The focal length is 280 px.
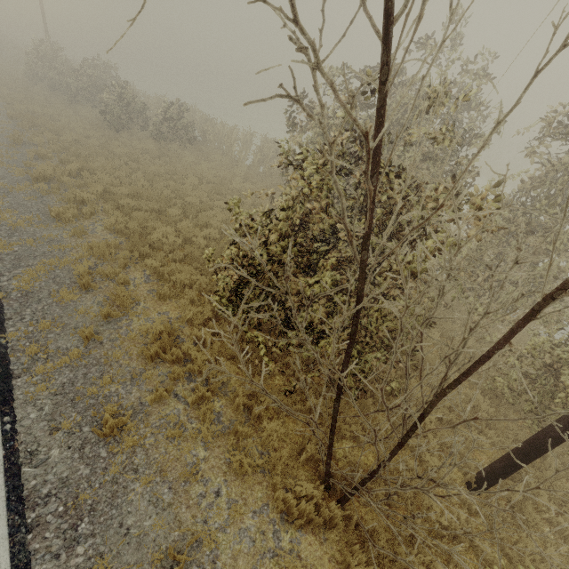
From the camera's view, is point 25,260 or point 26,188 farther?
point 26,188

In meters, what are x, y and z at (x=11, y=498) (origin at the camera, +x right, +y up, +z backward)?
(-3.91, -3.06, -4.07)

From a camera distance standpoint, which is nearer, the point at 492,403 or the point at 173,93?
the point at 492,403

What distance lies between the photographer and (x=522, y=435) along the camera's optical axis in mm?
6578

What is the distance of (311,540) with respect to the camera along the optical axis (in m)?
4.51

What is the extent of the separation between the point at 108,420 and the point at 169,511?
182 centimetres

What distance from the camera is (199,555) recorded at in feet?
13.4

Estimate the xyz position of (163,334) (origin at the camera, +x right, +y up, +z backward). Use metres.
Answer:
(-2.69, -1.11, -6.30)

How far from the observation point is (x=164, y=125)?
61.1 ft

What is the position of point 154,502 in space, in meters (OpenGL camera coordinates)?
(-2.04, -3.41, -4.45)

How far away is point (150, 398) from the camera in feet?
18.1

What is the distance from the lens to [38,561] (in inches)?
146

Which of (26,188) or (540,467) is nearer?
(540,467)

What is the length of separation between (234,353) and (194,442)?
2140 millimetres

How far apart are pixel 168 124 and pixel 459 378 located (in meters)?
20.8

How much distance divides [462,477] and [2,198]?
52.2ft

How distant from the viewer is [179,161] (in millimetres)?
16625

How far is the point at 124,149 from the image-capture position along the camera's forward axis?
1549 centimetres

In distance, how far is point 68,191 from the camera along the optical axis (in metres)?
11.0

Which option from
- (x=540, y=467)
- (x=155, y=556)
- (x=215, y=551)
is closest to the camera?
(x=155, y=556)

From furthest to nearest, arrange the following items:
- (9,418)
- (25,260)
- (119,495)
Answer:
(25,260), (9,418), (119,495)

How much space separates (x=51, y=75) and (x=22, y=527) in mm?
31324

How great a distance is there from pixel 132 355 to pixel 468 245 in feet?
29.0
